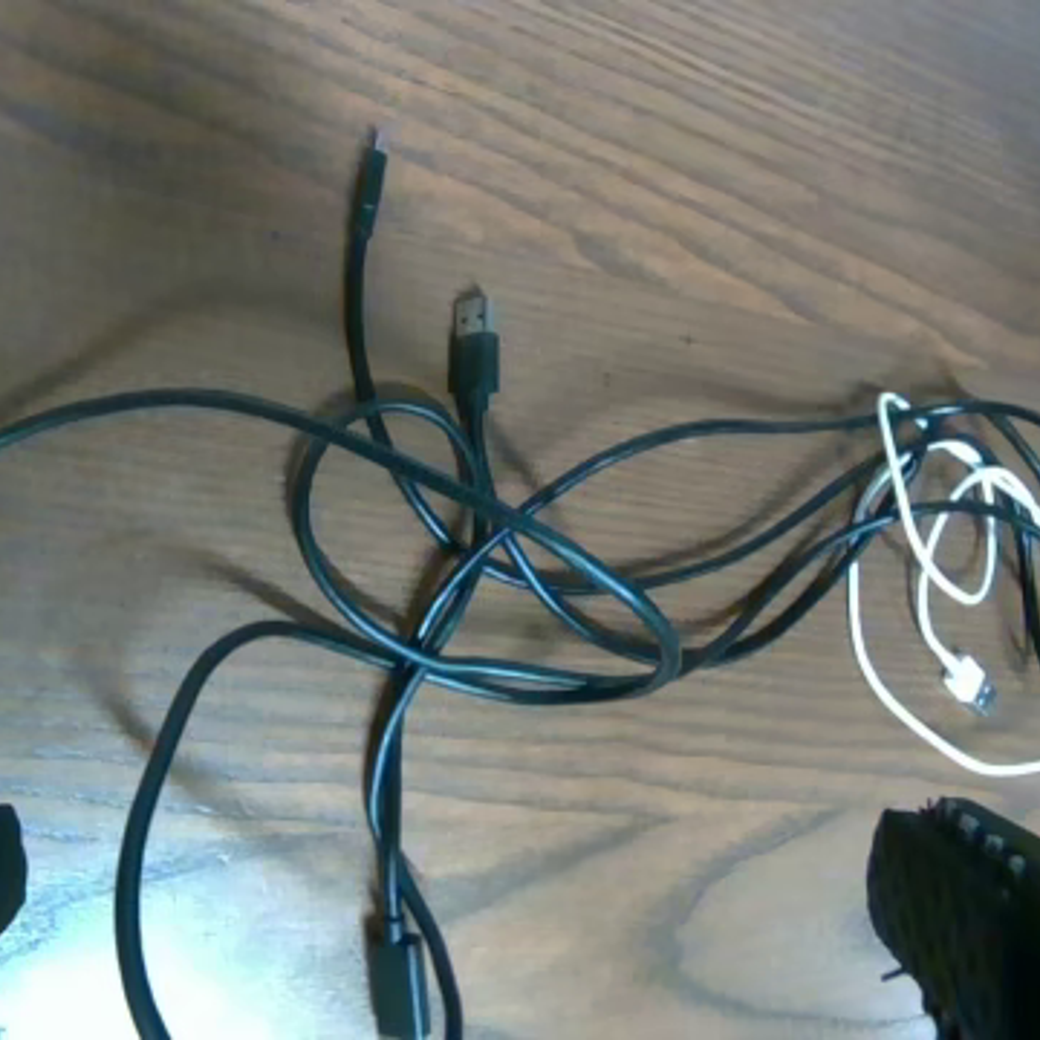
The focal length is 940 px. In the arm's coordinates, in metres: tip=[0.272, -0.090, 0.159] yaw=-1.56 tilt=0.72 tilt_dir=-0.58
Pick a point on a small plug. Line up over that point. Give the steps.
Small plug: at (963, 680)
Where the gripper would land: (166, 722)
Error right in the picture ≈ 0.309 m
Error up in the picture ≈ 0.008 m
Picture right, in the arm's axes = (cos(yaw), sin(yaw)) = (cos(-1.56), sin(-1.56)) = (0.011, -1.000)
Picture up, in the arm's axes = (-sin(yaw), cos(yaw)) = (1.000, 0.011)
Move = error right · picture right + error up · picture up = 0.309 · (0.011, -1.000) + 0.008 · (1.000, 0.011) = (0.011, -0.309) m
Goal = tip + move = (0.272, -0.090) + (0.011, -0.309) = (0.283, -0.399) m
Length of the move = √(0.011² + (-0.309)²) = 0.309 m
Already lined up (within 0.02 m)? 0.309 ≥ 0.02, so no
